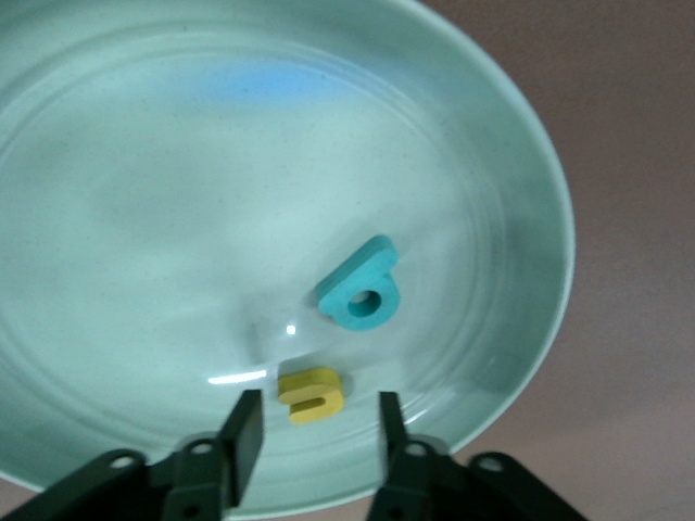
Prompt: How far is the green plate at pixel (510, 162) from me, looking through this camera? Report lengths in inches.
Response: 4.3

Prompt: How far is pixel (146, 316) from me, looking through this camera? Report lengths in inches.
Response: 5.5

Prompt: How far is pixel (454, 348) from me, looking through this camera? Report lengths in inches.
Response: 6.2

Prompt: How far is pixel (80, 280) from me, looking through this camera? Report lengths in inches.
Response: 5.0

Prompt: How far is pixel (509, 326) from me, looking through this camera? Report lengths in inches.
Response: 5.7

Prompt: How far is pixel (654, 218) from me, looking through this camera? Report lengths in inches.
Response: 5.9

